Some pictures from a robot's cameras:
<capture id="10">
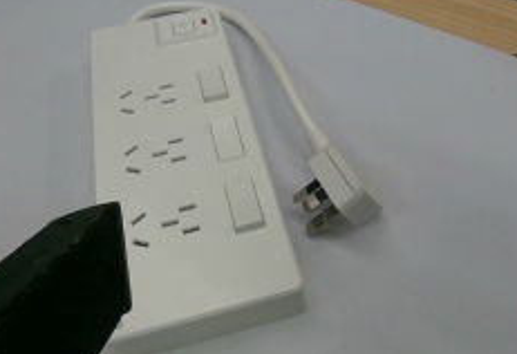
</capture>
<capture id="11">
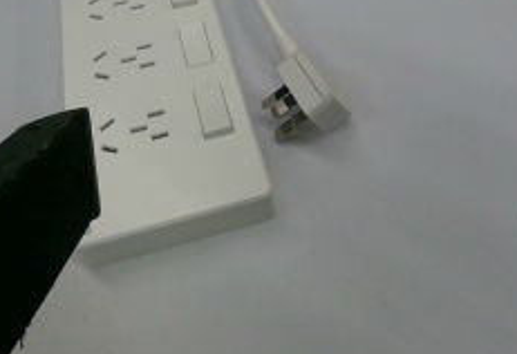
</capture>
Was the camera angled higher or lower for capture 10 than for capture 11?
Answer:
higher
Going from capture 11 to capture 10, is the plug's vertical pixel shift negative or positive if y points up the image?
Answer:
negative
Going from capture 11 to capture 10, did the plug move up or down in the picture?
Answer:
down
